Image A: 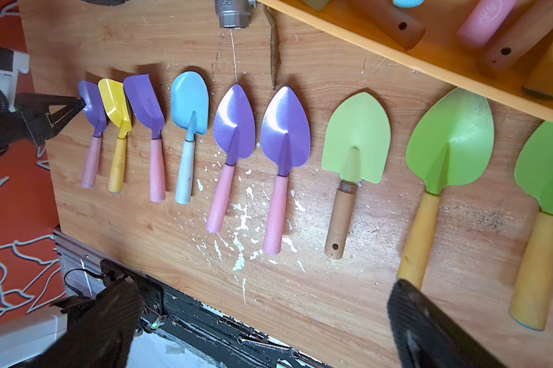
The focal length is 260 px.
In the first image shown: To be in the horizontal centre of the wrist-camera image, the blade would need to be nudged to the right.
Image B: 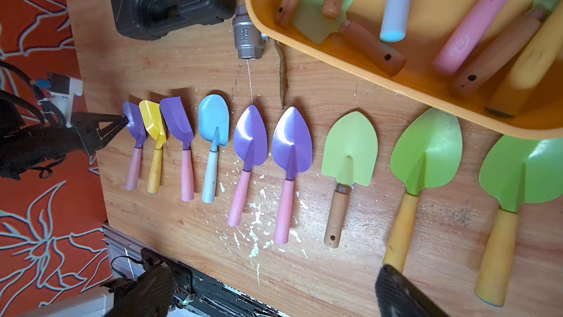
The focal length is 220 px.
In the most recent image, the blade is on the left.
